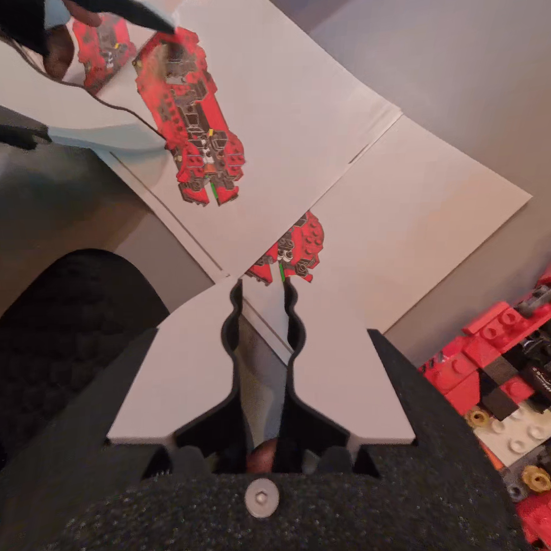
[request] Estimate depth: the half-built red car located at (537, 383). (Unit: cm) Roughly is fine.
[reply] about 10 cm
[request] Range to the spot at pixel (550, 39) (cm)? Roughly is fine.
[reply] about 14 cm
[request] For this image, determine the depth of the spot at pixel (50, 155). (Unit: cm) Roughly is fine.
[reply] about 22 cm
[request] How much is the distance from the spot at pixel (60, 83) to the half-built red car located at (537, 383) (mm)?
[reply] about 230 mm
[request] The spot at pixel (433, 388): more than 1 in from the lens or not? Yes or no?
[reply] yes
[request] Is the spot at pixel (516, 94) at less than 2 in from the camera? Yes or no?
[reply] no
